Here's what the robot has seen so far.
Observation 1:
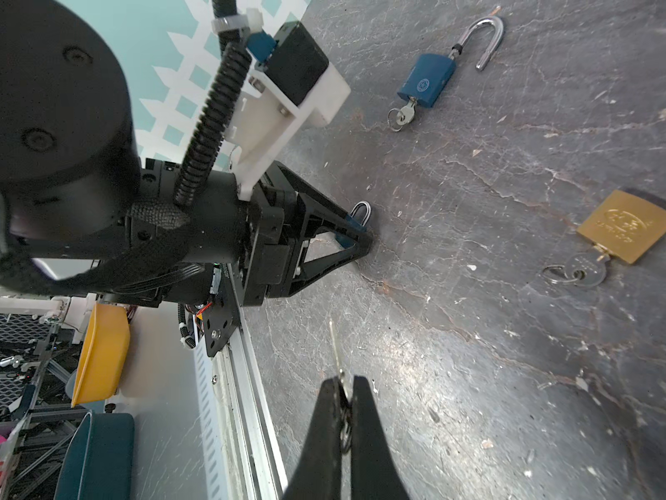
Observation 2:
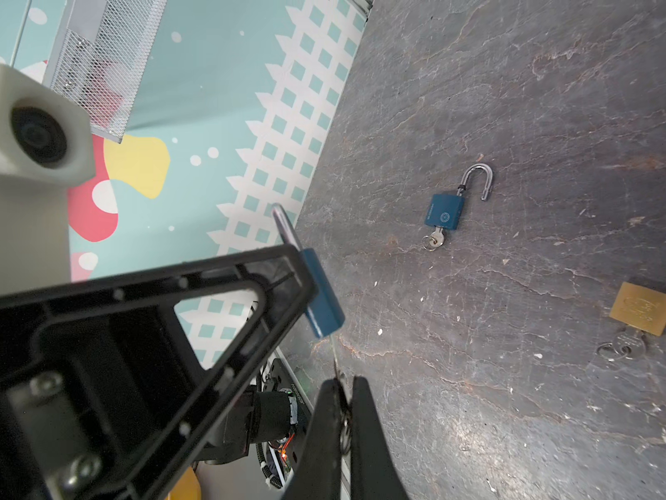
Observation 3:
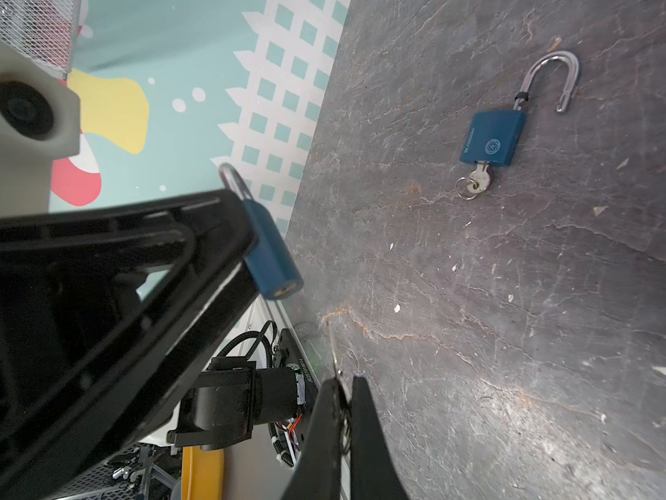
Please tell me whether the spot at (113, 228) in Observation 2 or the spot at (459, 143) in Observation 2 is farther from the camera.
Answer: The spot at (113, 228) in Observation 2 is further away.
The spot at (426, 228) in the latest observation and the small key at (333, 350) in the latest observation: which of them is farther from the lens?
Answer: the small key at (333, 350) in the latest observation
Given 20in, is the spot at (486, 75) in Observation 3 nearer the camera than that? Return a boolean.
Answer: True
